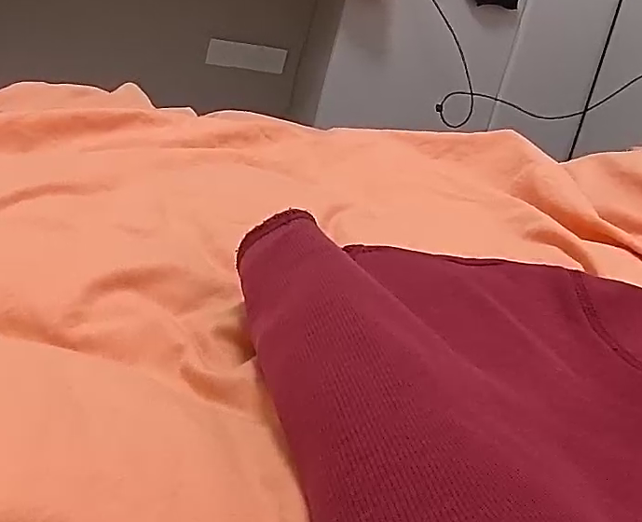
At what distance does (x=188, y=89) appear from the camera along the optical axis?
2.23 metres

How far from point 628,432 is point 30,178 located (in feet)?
1.15

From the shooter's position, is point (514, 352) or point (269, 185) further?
point (269, 185)

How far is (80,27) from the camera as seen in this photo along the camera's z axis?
2.09 metres

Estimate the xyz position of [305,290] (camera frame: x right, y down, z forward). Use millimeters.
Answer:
(-6, 10, 249)

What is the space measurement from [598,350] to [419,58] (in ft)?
5.38

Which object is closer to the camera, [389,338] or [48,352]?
[389,338]

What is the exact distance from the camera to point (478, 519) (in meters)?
0.13

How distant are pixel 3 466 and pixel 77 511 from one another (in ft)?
0.10

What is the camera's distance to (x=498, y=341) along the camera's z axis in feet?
0.79

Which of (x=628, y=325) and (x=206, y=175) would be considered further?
(x=206, y=175)

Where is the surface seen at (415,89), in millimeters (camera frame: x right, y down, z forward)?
(231, -457, 1810)

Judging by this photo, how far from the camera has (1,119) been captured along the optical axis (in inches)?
19.99

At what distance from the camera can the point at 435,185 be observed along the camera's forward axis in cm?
55.5

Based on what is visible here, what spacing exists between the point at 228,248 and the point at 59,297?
96mm

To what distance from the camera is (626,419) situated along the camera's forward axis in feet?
0.70

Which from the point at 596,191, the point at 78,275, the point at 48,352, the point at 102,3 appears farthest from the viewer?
the point at 102,3

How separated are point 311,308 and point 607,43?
75.22 inches

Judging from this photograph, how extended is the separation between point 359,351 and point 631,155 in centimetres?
58.5

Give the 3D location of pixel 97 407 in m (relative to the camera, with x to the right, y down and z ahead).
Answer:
(-0.073, 0.044, 0.216)

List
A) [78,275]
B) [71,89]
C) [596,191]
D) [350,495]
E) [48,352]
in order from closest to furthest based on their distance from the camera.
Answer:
[350,495], [48,352], [78,275], [596,191], [71,89]

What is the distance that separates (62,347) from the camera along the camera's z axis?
0.26 meters

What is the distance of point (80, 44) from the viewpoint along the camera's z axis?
6.918ft
